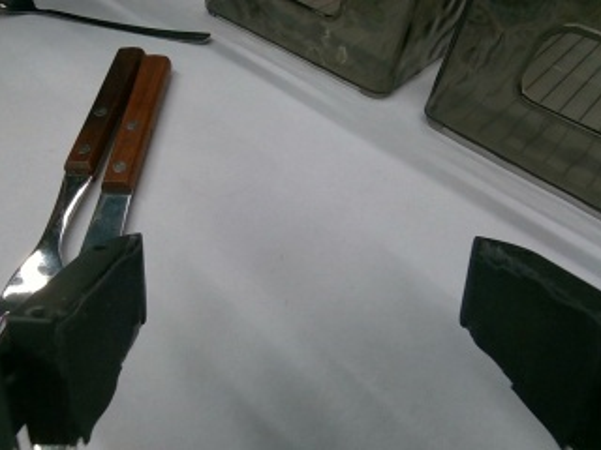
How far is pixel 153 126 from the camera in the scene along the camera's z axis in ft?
0.635

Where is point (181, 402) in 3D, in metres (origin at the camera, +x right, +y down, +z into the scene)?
(-0.037, 0.054, 0.122)

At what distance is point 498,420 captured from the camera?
127 mm

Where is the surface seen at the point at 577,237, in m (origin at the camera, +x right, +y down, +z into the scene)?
(0.112, 0.005, 0.176)

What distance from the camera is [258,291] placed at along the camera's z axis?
0.148 metres

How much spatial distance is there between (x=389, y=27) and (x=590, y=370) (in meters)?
0.177

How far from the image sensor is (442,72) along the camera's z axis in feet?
0.637

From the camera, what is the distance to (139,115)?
188 mm

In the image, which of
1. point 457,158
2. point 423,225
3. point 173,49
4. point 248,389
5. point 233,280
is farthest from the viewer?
point 173,49

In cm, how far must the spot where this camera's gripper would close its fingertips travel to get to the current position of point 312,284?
4.2

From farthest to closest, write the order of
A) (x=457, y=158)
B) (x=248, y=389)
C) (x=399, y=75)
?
(x=399, y=75), (x=457, y=158), (x=248, y=389)

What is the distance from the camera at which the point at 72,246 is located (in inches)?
5.98

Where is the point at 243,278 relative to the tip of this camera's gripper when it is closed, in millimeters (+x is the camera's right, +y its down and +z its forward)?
(-20, 13, 38)

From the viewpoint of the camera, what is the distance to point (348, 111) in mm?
216

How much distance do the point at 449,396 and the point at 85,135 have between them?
7.02 inches

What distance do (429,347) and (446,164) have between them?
92mm

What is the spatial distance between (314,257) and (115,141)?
0.108 metres

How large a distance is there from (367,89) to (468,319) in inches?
6.19

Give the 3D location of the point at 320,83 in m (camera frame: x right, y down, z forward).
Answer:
(0.011, -0.079, 0.230)

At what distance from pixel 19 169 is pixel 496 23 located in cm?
21.2

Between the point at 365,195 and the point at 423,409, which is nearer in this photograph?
the point at 423,409

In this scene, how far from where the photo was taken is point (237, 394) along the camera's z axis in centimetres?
12.5

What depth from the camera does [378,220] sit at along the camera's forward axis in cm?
17.3

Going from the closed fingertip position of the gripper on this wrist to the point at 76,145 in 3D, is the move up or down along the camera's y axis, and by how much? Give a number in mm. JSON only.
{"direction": "up", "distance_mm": 42}

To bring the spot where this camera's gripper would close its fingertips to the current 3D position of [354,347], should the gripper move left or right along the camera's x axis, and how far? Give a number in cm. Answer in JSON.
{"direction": "right", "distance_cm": 1.9}

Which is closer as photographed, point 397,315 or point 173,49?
point 397,315

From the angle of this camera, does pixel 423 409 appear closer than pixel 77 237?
Yes
